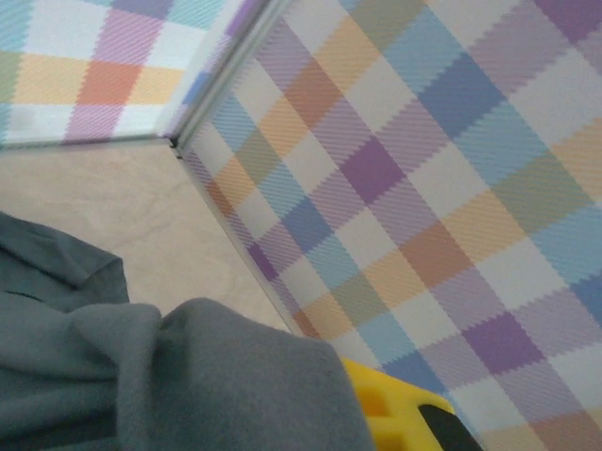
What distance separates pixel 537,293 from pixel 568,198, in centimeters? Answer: 14
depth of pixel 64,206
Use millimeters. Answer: 561
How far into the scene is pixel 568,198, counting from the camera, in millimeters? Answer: 486
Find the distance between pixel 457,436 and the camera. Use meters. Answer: 0.06
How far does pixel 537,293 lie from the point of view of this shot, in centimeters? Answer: 53
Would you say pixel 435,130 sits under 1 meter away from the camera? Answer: Yes
